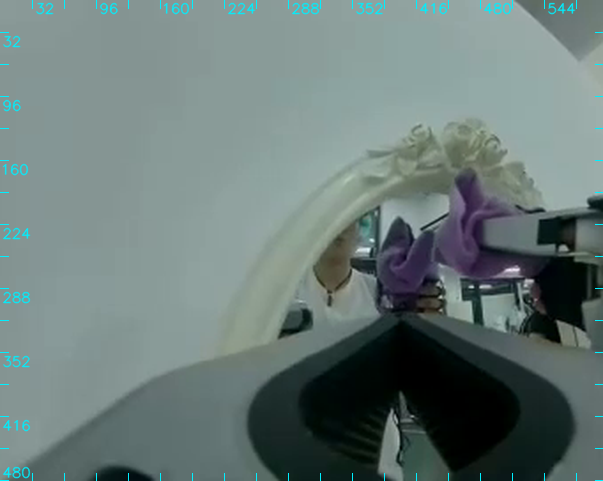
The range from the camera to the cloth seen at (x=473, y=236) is 20.0 cm.
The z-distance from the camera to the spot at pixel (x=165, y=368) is 21.8 cm.
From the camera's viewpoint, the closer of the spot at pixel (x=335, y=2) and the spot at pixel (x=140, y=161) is the spot at pixel (x=140, y=161).
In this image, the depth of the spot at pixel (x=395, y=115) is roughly 29.9 cm.
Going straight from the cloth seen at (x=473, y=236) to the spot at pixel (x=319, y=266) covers 15.1 cm.
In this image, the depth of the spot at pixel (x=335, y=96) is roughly 29.6 cm.
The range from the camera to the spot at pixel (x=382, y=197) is 26.9 cm.
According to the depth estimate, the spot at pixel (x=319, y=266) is 27.5 cm from the camera.
